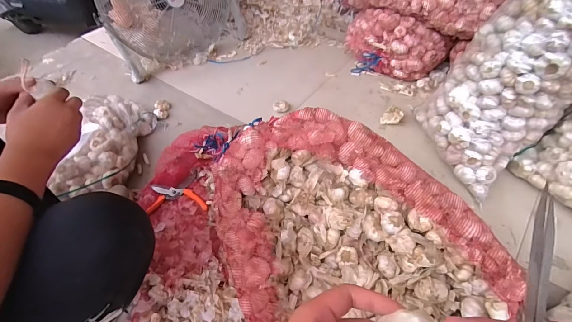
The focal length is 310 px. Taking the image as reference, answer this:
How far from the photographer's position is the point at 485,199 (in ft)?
2.856

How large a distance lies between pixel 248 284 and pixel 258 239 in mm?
90

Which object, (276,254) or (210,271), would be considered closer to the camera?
(276,254)

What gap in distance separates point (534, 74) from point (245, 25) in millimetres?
1187

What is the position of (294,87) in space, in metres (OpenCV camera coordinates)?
(0.035, -0.298, 1.246)

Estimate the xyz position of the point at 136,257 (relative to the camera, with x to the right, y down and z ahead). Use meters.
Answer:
(-0.207, 0.134, 0.427)

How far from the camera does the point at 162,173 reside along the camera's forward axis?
929 mm

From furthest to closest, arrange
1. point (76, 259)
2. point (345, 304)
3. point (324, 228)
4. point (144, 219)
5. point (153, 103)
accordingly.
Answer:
point (153, 103) > point (324, 228) > point (144, 219) > point (76, 259) > point (345, 304)

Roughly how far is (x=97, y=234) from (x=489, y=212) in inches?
36.63

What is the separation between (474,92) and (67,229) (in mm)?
932

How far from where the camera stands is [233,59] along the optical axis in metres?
1.441

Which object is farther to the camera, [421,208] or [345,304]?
[421,208]

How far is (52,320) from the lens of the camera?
385mm

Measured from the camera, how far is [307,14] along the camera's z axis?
147.2cm

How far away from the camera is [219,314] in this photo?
656mm

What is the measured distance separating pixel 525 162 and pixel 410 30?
54.3 centimetres

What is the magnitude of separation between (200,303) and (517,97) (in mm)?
884

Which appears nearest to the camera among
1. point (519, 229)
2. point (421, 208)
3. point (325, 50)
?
point (421, 208)

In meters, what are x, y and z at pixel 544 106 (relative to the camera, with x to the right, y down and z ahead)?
(0.616, -0.130, 0.727)

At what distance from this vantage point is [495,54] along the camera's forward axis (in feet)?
2.482

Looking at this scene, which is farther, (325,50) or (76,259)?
(325,50)

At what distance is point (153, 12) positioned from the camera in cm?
130.9

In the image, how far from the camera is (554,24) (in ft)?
2.134
